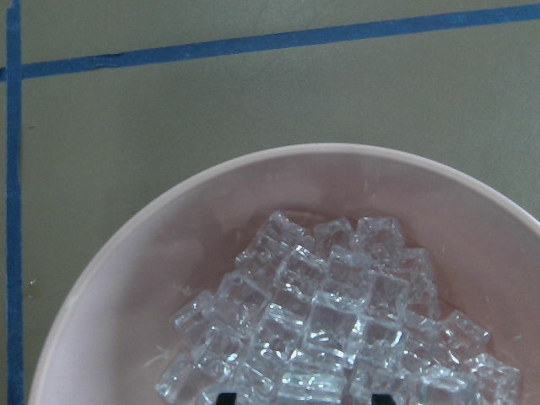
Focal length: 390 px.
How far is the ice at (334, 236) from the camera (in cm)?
19.5
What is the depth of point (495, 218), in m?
0.137
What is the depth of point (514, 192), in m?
0.229
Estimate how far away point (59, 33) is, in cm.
25.4
